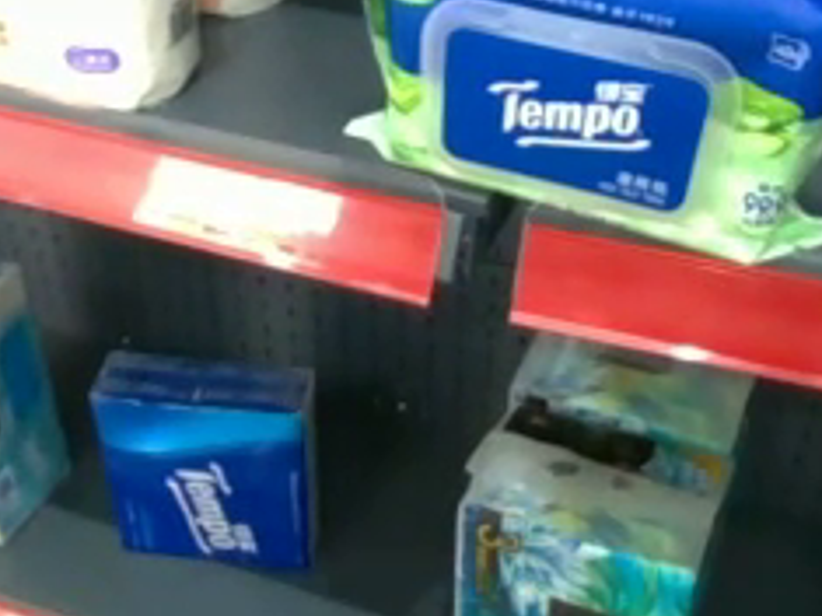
Who is nearer to the camera, the teal floral carton near (673,404) or the crinkly blue-and-green wipes pack near (617,71)?
Answer: The crinkly blue-and-green wipes pack.
What does the small blue box near (204,421) measure across?
Answer: 150 millimetres.
Compare the teal box near (578,533) with the small blue box near (204,421): which one is closer to the camera?
Answer: The teal box.
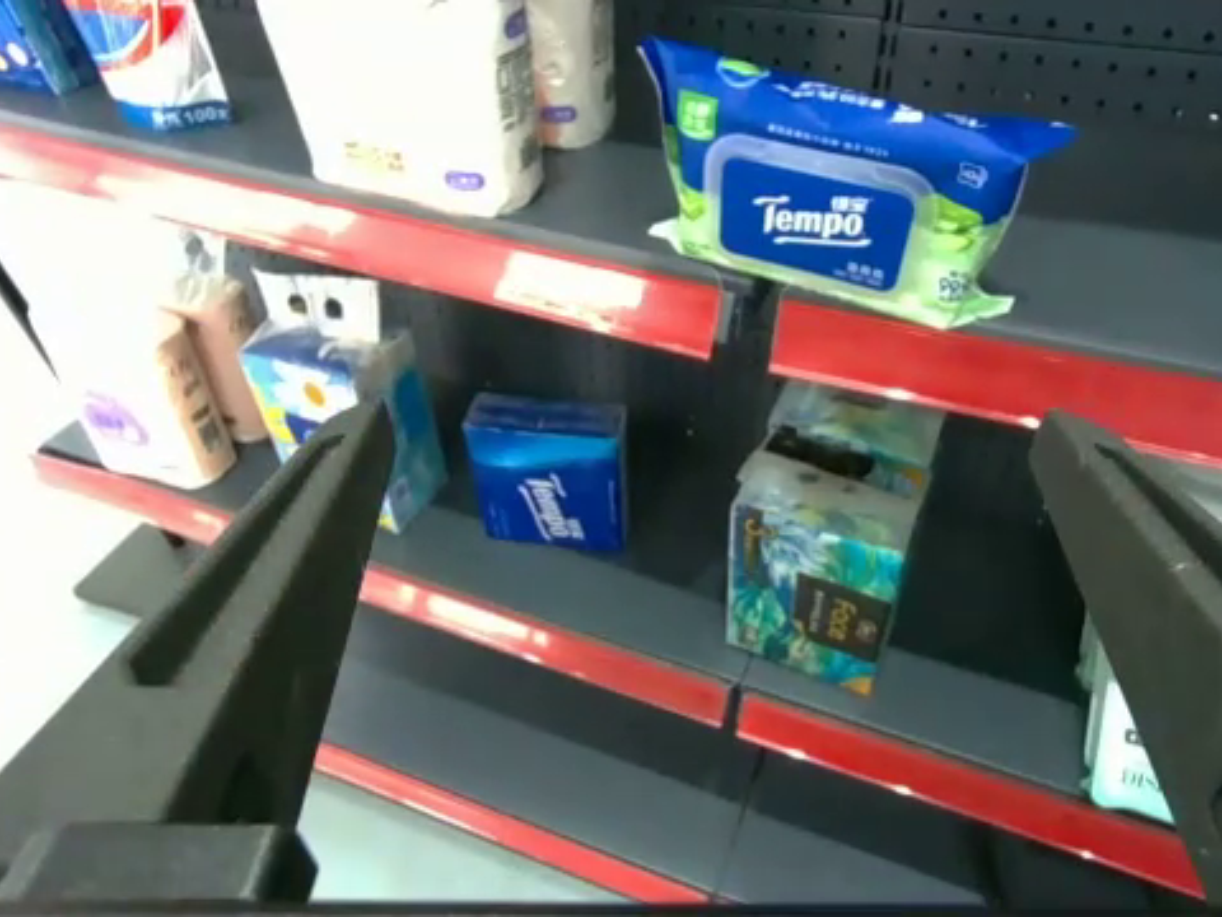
Who is nearer to the camera, the small blue box near (546,444) or the teal box near (818,526)?
Answer: The teal box.
What does the teal box near (818,526) measure across?
Answer: 132 millimetres.
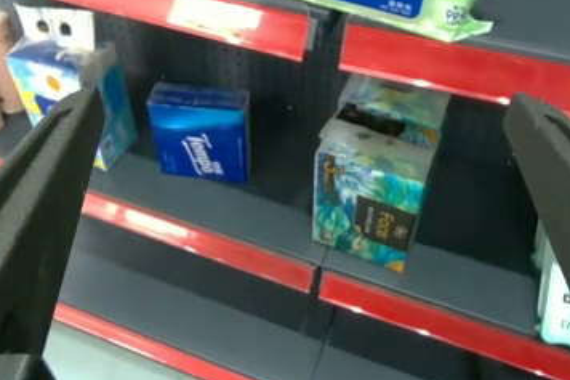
Who is nearer to the camera, the teal box near (370,165) or the small blue box near (199,114)?
Answer: The teal box.
